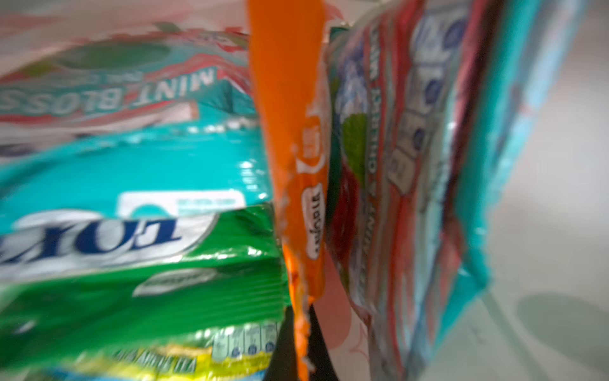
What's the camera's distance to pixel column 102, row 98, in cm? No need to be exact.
about 7 cm
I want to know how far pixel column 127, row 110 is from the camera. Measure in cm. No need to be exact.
about 6 cm
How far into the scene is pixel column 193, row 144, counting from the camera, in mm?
about 61 mm
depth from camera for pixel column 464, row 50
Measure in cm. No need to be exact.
about 5 cm
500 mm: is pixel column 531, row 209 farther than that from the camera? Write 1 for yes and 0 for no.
0
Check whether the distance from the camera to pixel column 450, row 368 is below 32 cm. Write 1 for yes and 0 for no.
1
